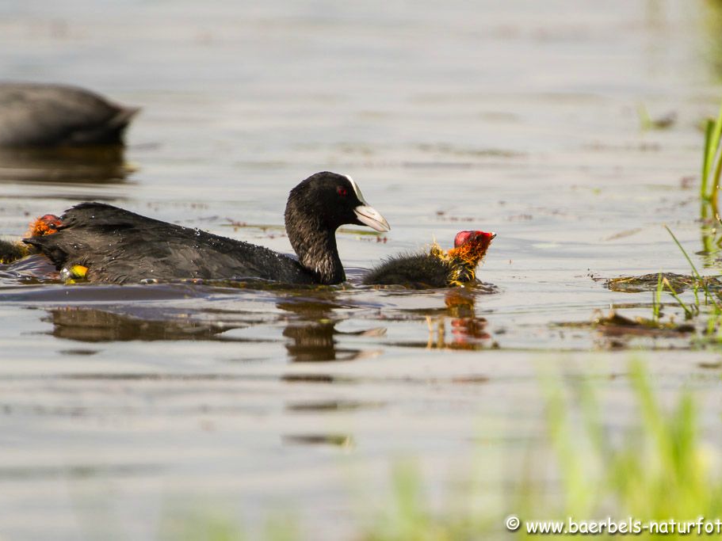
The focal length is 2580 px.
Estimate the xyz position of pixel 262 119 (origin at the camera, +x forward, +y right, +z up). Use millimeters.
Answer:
(31031, -1180, 1818)

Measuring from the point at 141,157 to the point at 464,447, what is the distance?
18242 mm

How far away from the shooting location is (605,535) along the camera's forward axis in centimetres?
686

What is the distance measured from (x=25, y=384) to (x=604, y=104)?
80.9 ft

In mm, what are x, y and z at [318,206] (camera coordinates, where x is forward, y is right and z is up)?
(16219, -269, 403)

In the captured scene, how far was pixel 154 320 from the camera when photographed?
13.0 meters

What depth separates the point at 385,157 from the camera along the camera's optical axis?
86.8 ft

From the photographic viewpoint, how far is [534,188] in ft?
76.6

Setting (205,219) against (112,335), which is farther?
(205,219)

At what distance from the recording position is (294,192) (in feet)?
53.6

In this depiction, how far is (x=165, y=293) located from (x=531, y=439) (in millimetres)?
5579

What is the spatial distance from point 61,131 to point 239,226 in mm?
7936

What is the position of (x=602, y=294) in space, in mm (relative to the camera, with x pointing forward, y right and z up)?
(14687, 1374, -135)

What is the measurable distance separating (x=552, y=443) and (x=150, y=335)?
14.5 ft

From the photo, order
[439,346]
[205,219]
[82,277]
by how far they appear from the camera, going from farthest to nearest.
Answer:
1. [205,219]
2. [82,277]
3. [439,346]

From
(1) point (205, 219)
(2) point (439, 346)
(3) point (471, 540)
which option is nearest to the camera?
(3) point (471, 540)

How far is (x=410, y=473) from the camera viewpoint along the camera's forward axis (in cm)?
677

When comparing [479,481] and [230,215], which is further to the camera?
[230,215]

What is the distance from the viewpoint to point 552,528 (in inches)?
271

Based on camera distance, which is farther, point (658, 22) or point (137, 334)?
point (658, 22)

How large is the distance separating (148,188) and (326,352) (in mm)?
11203

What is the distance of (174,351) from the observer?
11.6m

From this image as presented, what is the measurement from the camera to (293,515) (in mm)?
7406
